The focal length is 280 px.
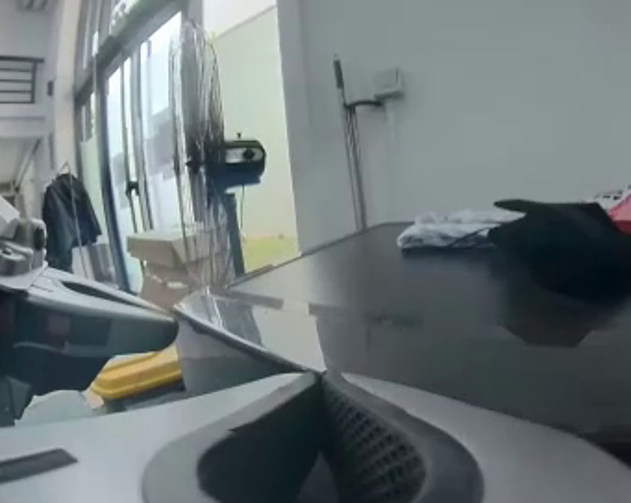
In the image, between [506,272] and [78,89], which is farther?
[78,89]

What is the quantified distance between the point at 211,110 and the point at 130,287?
229.6 cm

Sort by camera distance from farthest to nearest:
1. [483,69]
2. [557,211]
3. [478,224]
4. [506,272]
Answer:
1. [483,69]
2. [478,224]
3. [506,272]
4. [557,211]

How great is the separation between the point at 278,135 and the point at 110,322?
137.6 cm

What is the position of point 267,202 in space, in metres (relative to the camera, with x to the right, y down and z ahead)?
(-0.261, -0.264, 1.479)

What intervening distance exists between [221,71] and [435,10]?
1.348m

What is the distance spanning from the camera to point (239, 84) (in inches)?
56.45

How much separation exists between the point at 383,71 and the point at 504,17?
39.9 cm

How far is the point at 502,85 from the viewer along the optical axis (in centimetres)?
61.0

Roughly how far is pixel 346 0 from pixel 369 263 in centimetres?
96.6

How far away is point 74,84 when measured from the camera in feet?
8.787

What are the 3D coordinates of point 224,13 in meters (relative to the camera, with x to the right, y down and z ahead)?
(-0.590, -1.519, 1.394)

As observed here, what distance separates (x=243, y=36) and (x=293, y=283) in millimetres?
1758

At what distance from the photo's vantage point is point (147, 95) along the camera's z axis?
6.481 ft

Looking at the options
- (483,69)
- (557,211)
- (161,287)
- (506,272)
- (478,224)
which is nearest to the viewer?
(557,211)

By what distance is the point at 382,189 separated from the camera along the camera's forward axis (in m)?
0.850

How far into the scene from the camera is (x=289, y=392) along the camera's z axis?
9.5 centimetres

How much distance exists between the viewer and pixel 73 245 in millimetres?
2477

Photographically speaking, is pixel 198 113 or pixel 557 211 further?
pixel 198 113

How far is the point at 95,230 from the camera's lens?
8.836ft

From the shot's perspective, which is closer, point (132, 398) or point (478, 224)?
point (478, 224)

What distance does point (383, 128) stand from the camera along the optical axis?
0.802 m

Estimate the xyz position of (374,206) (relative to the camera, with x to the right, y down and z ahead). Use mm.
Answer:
(190, -144, 873)
